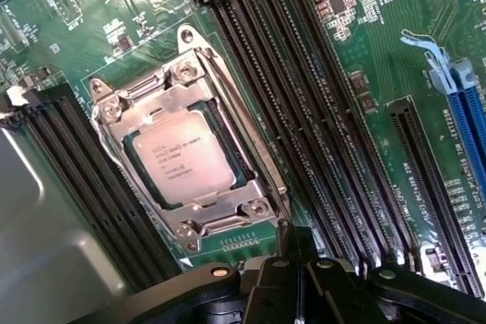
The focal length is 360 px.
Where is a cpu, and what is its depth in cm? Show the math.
Location: (185, 162)
Endpoints: (161, 119), (205, 196)
Span in the image = √((205 - 161)² + (196 - 119)²) = 89 px
Physical span ≈ 4.1 cm
Depth = focal length · physical span / span in the image = 360 · 4.1 / 89 = 16.6 cm
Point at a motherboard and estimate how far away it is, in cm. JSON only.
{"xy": [377, 15], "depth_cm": 13.1}
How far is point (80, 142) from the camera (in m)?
0.19
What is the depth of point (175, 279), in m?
0.10
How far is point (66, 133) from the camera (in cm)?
18.8
